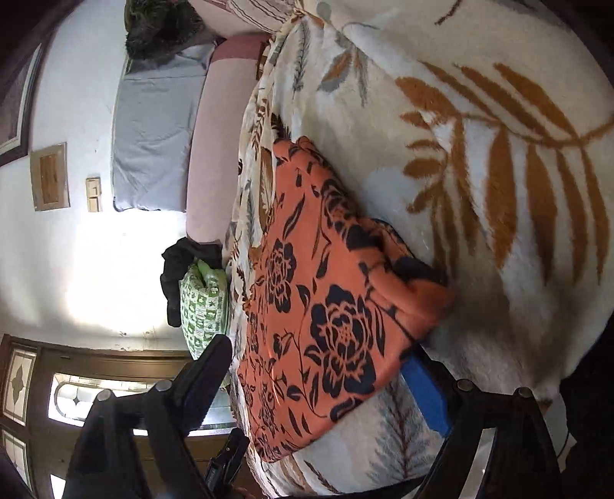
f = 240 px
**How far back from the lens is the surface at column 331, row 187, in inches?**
6.5in

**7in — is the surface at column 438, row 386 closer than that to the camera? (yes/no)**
yes

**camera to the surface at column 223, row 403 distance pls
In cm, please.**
120.1cm

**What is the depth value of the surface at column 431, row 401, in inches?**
2.9in

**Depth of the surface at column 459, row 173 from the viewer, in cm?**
9.5cm

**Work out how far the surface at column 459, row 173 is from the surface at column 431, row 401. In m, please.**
0.106m

